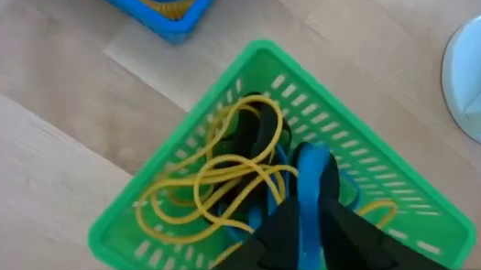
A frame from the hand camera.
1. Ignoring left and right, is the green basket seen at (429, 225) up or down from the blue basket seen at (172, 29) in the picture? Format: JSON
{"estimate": "down"}
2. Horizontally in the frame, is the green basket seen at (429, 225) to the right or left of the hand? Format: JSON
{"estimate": "right"}
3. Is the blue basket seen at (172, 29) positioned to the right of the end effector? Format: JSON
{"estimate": false}
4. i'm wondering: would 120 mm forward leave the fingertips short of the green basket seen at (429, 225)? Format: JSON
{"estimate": false}
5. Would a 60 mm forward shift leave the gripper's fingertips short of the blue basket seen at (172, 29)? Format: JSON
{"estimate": false}
